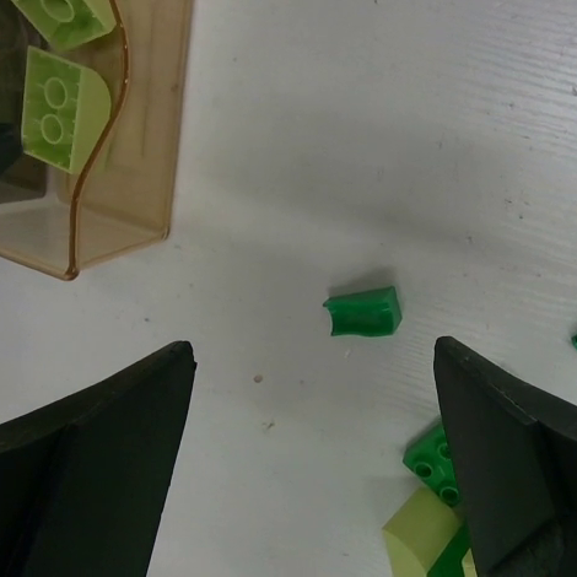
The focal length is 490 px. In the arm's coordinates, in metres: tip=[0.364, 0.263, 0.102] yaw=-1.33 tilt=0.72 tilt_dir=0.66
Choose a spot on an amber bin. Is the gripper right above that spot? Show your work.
Amber bin: at (48, 220)
Going straight down, the gripper lands at: (368, 299)
Error right in the picture ≈ -0.160 m
Error up in the picture ≈ 0.033 m
Picture right, in the arm's axes = (cos(yaw), sin(yaw)) = (cos(-1.33), sin(-1.33)) = (0.238, -0.971)
Picture up, in the arm's axes = (-sin(yaw), cos(yaw)) = (0.971, 0.238)
Move = error right × picture right + error up × picture up = -0.160 × (0.238, -0.971) + 0.033 × (0.971, 0.238) = (-0.006, 0.163) m
Target = tip + move = (0.364, 0.263) + (-0.006, 0.163) = (0.358, 0.426) m
Distance to move = √((-0.006)² + 0.163²) = 0.163 m
Lined up (within 0.02 m)? 0.163 ≥ 0.02, so no
